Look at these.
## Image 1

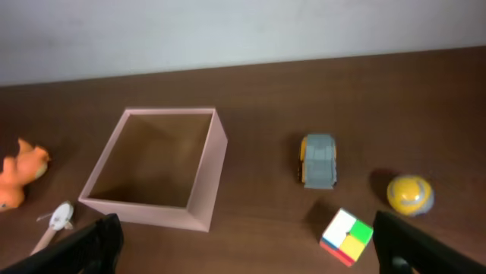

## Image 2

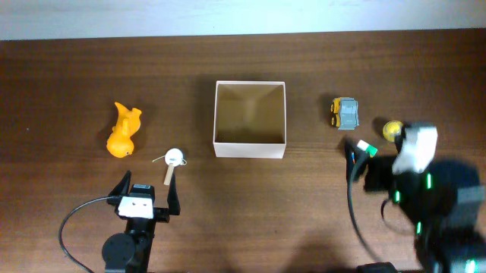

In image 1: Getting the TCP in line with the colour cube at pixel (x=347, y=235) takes 0.14 m right and 0.19 m down.
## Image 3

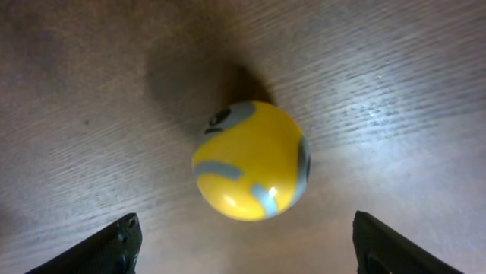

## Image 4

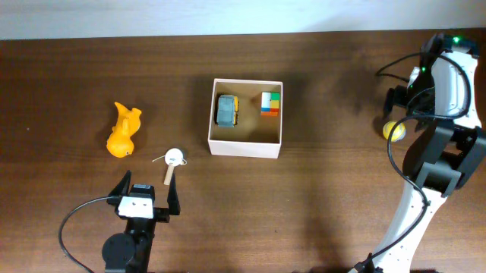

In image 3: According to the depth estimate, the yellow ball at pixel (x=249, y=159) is 0.10 m from the camera.
